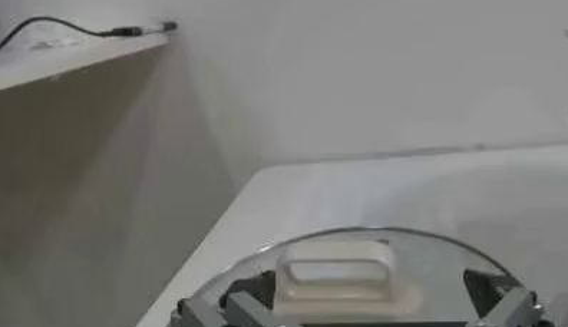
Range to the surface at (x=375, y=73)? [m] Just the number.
0.630
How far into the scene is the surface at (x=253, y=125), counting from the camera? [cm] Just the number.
69.8
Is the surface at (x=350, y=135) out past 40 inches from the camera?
nope
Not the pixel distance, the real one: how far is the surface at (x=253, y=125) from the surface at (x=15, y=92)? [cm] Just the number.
36.7
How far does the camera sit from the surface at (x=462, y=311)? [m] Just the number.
0.335
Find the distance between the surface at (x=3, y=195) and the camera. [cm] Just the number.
83.4
